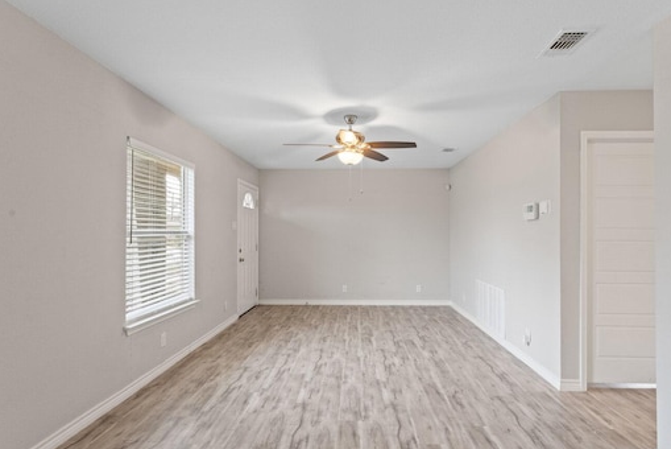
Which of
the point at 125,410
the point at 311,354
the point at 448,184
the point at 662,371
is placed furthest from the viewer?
the point at 448,184

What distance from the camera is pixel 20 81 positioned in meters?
2.29

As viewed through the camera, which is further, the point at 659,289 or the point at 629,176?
the point at 629,176

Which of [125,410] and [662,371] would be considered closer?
[662,371]

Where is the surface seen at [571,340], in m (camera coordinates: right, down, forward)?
(2.07, 1.02, 3.18)

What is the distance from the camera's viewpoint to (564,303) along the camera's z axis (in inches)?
126

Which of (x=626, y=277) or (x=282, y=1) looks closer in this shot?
(x=282, y=1)

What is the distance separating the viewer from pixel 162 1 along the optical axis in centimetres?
218

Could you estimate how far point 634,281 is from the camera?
10.6 feet

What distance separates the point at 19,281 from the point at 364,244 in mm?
5686

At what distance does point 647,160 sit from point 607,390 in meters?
2.06

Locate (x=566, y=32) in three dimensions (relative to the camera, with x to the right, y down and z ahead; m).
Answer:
(1.43, -1.18, 2.36)

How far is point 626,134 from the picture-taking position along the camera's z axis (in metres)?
3.22

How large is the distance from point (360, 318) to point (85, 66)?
15.5 feet

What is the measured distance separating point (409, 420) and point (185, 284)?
2.93 metres

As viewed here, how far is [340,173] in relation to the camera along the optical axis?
739 centimetres

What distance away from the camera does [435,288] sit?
725 centimetres

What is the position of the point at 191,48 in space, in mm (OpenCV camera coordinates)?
(-959, -1173, 2684)

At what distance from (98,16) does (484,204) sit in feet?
15.4

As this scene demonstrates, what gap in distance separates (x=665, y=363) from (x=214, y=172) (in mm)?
4933

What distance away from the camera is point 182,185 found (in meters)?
4.33

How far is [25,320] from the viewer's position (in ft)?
7.37

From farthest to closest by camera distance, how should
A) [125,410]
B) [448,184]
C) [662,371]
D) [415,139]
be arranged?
[448,184]
[415,139]
[125,410]
[662,371]
